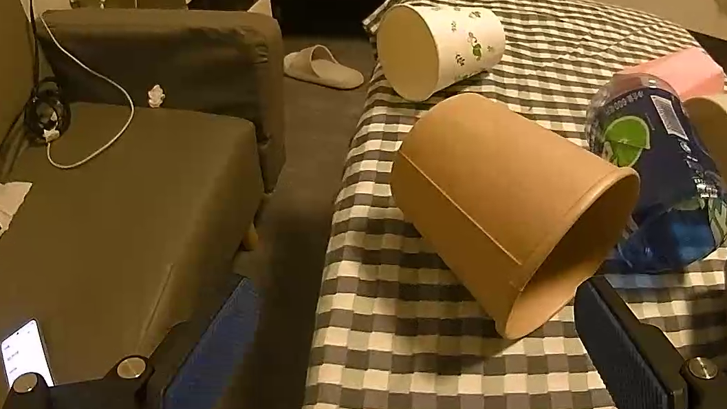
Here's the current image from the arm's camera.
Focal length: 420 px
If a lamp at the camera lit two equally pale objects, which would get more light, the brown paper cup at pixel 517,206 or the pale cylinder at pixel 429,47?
the brown paper cup
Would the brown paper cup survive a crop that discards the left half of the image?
yes
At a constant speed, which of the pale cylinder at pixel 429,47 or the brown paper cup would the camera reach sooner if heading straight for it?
the brown paper cup
